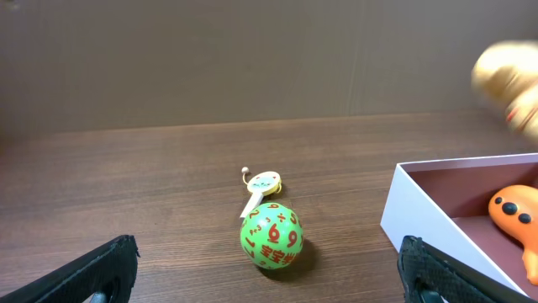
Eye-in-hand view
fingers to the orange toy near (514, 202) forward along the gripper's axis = 17 cm
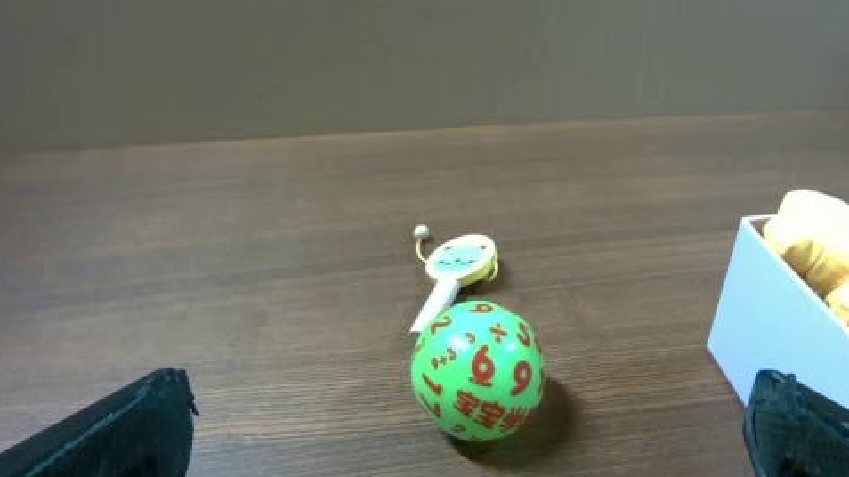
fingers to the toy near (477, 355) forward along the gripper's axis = 13 cm
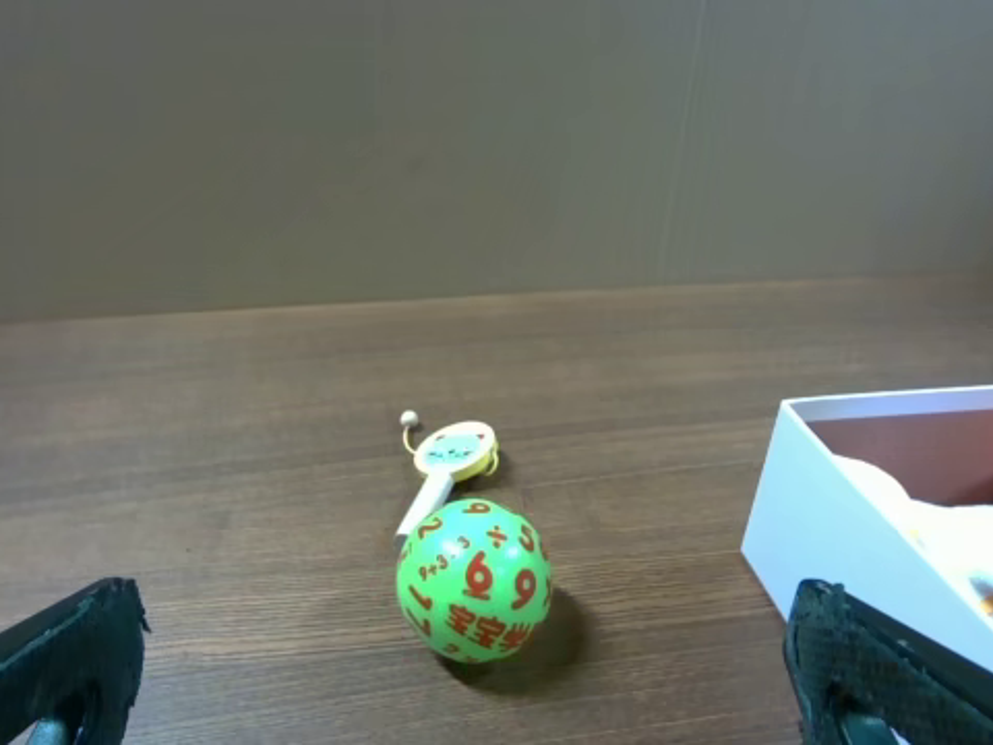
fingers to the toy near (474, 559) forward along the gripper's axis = 13 cm
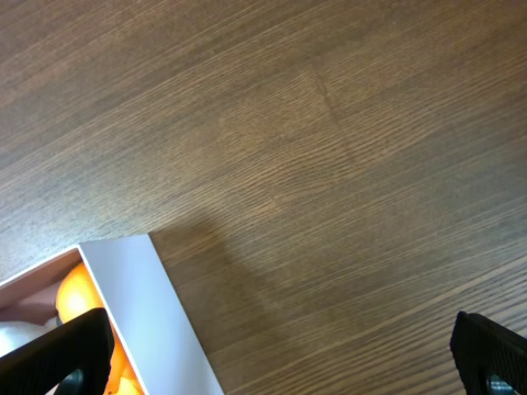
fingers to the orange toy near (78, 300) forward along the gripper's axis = 13 cm
